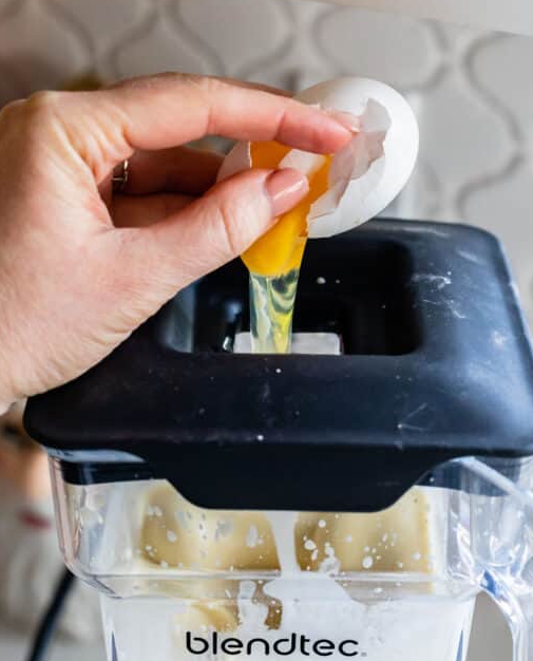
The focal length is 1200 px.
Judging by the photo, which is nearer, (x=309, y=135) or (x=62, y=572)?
(x=309, y=135)

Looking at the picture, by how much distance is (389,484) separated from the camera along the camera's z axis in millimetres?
414

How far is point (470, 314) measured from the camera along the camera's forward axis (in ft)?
1.51

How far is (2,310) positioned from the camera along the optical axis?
44 centimetres

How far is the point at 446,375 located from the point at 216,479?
88 mm

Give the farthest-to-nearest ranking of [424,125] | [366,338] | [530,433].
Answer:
[424,125], [366,338], [530,433]

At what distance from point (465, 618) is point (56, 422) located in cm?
19

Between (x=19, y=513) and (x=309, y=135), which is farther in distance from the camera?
(x=19, y=513)

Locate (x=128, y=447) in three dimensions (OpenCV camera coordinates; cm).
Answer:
(-5, 4, 41)

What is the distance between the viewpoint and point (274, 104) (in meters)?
0.44

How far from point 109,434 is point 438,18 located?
8.6 inches

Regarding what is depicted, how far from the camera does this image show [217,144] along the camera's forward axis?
0.72 m

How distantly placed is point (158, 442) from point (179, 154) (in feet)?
0.58

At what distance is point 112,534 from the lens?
18.5 inches

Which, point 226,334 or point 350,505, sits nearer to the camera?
point 350,505

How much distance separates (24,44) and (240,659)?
421mm

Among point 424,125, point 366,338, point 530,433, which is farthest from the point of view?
point 424,125

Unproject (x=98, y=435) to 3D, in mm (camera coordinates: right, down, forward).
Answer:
(-57, 35, 409)

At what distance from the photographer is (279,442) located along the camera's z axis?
1.32 feet

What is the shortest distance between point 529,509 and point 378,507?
0.18 ft

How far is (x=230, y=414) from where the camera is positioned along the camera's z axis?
41 cm

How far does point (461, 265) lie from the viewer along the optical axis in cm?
50

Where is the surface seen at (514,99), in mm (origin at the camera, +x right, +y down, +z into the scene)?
(137, -127, 657)
